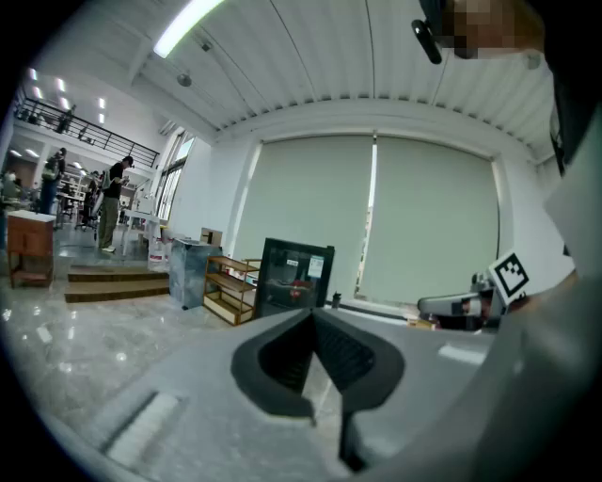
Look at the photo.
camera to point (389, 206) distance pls 1.49 m
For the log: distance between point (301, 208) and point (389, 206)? 1.11 m
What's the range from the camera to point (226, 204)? 2.08 m
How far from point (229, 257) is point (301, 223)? 1.30 m
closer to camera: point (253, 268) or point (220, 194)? point (253, 268)
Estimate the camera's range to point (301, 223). 1.86 m
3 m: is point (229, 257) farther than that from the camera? nope
